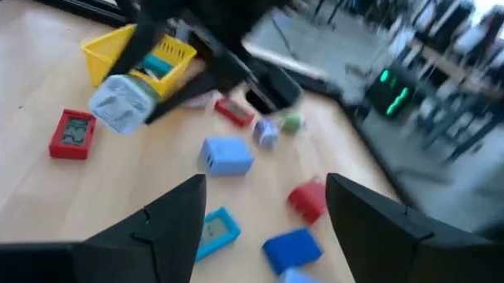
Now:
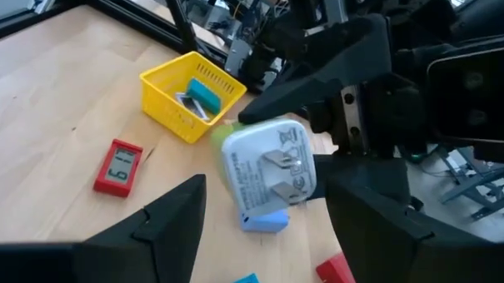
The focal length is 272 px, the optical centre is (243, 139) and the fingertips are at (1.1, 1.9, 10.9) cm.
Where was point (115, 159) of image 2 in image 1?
[68, 127]
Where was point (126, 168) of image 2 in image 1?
[81, 133]
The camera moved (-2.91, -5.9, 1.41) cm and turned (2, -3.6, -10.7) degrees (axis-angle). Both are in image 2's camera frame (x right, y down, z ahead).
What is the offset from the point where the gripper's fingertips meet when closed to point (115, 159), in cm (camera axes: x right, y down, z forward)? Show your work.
Match in image 1: (68, 127)
Lens distortion: small
Corrected for the turn = (68, 127) rotated by (-2, 3.6, 10.7) degrees = (96, 107)
Parallax in y = 107 − 159 = -52 px
Pixels from centre = 107 − 139 = -32 px
Depth = (focal length × move down − pixels from centre × move ahead) ÷ parallax = (272 × (-5.9) − (-32) × 1.41) ÷ (-52) = (-1604.8 − (-45.12)) ÷ (-52) = -1559.68 ÷ (-52) = 30.0 cm
Right of the camera = (x − centre x) × depth ÷ focal length = (115 − 243) × 30.0 ÷ 272 = -14.1 cm
Down from the camera = (y − centre y) × depth ÷ focal length = (159 − 139) × 30.0 ÷ 272 = 2.2 cm
Offset = (right, down, depth) − fingertips = (-14.1, 2.2, 30.0) − (1.1, 1.9, 10.9) = (-15.2, 0.3, 19.1) cm
Between the fingers? no
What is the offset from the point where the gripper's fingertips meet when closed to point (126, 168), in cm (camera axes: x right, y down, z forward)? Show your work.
Match in image 1: (81, 133)
Lens distortion: small
Corrected for the turn = (81, 133) rotated by (-2, 3.6, 10.7) degrees = (106, 115)
Parallax in y = 115 − 168 = -53 px
Pixels from centre = 115 − 139 = -24 px
Depth = (focal length × move down − pixels from centre × move ahead) ÷ parallax = (272 × (-5.9) − (-24) × 1.41) ÷ (-53) = (-1604.8 − (-33.84)) ÷ (-53) = -1570.96 ÷ (-53) = 29.6 cm
Right of the camera = (x − centre x) × depth ÷ focal length = (126 − 243) × 29.6 ÷ 272 = -12.7 cm
Down from the camera = (y − centre y) × depth ÷ focal length = (168 − 139) × 29.6 ÷ 272 = 3.2 cm
Offset = (right, down, depth) − fingertips = (-12.7, 3.2, 29.6) − (1.1, 1.9, 10.9) = (-13.8, 1.3, 18.7) cm
Between the fingers? no
